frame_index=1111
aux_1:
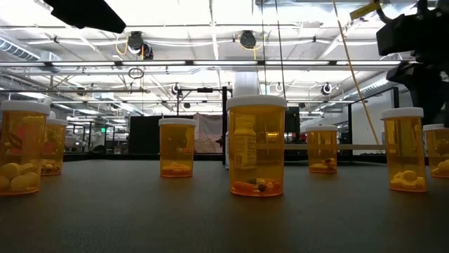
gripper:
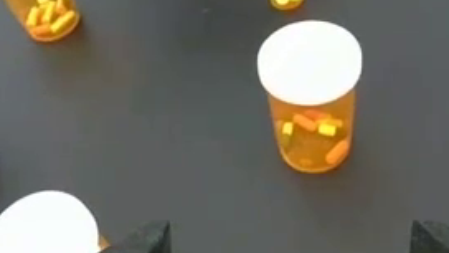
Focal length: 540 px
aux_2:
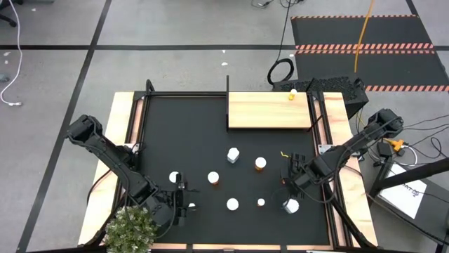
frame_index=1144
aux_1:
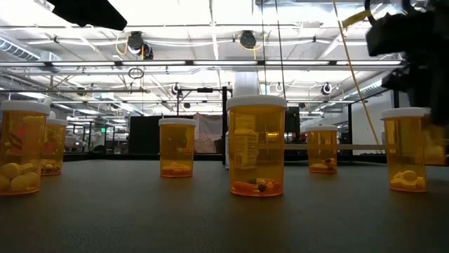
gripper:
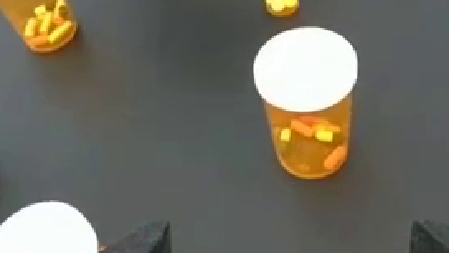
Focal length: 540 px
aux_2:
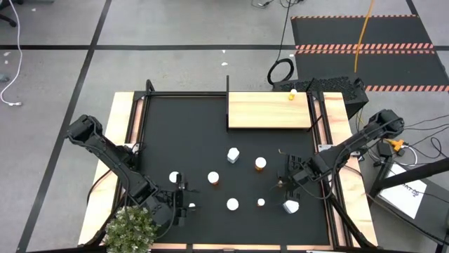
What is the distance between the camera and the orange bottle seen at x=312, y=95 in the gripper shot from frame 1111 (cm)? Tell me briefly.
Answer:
22.4cm, roughly.
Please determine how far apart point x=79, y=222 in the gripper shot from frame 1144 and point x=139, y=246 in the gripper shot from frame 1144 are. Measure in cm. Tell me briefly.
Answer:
About 13.1cm, straight-line.
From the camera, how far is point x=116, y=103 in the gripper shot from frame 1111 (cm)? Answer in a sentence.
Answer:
Point x=116, y=103 in the gripper shot from frame 1111 sits about 33.0cm away.
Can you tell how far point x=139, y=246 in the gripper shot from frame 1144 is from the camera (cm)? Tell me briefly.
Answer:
Approximately 8.7cm.
